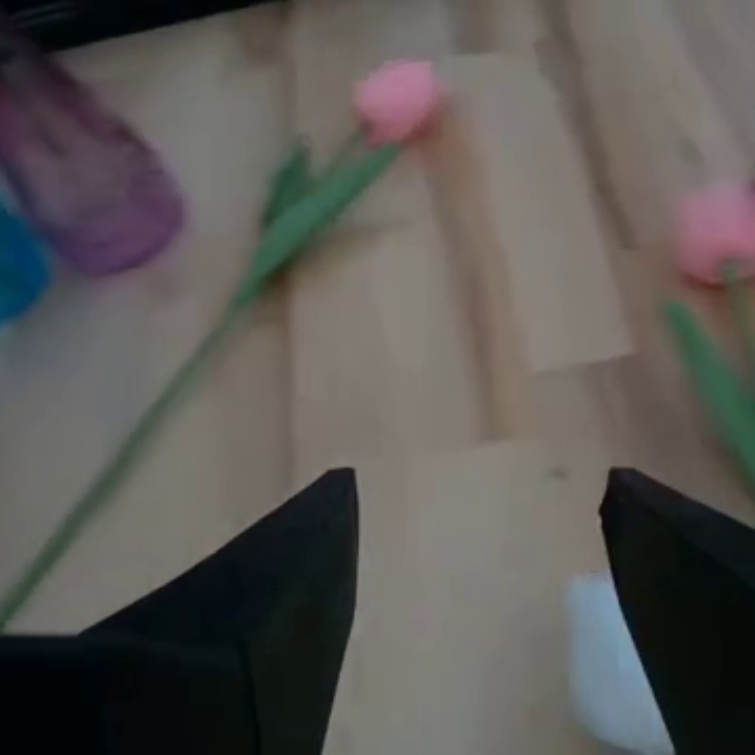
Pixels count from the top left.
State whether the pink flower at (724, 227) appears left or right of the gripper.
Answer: right
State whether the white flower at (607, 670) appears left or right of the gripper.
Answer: right
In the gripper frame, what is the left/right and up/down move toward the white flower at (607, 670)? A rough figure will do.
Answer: right 4 centimetres / down 9 centimetres
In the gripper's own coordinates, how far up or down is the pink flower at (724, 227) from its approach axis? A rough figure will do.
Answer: up 2 centimetres
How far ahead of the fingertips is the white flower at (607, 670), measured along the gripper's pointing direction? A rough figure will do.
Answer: roughly 6 centimetres
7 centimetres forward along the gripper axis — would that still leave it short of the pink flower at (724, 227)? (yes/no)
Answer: yes
